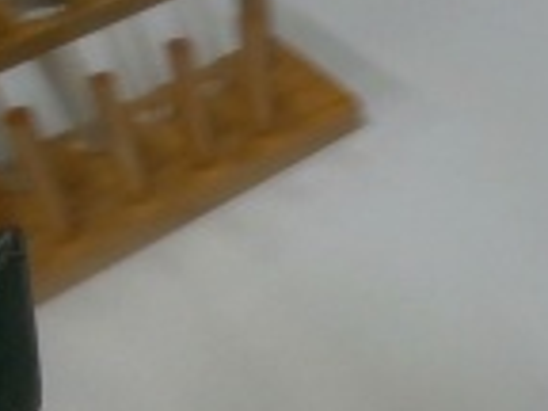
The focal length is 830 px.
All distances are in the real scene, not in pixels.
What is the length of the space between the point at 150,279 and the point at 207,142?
0.06 metres

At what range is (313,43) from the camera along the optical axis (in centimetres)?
41.2

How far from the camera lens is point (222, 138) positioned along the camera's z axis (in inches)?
13.63

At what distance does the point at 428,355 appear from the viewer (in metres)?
0.28

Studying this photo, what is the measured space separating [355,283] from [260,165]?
0.220ft

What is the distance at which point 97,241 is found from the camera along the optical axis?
1.030 feet

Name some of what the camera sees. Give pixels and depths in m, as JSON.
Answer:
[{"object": "wooden rack", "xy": [20, 116], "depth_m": 0.276}]

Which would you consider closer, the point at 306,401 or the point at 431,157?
the point at 306,401

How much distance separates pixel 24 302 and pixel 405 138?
0.957 ft

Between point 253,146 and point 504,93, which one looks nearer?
point 253,146

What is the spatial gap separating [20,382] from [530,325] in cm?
23.4

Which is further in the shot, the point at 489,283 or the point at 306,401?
the point at 489,283

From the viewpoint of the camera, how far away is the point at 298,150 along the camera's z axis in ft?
1.14

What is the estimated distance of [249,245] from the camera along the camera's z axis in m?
0.32

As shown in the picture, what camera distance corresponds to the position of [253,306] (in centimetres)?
30.3

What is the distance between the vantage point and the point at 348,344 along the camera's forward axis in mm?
287

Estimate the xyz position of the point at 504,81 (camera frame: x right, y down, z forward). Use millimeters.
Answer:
(108, -58, 378)

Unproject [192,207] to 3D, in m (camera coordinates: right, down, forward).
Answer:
(-0.031, 0.001, 0.330)
